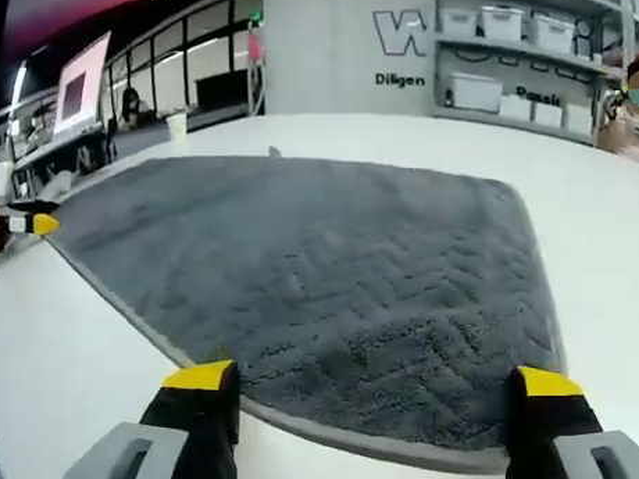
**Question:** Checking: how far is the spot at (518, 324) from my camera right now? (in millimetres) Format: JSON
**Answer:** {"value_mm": 123}

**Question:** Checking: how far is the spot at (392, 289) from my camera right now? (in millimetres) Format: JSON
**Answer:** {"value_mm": 162}

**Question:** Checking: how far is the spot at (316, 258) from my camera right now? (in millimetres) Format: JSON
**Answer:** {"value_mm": 196}

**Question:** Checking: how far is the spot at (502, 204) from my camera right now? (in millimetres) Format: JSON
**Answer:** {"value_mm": 243}

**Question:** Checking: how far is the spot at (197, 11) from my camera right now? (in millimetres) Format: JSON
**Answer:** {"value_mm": 3226}

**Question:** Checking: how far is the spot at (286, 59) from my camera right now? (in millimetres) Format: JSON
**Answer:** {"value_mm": 2553}

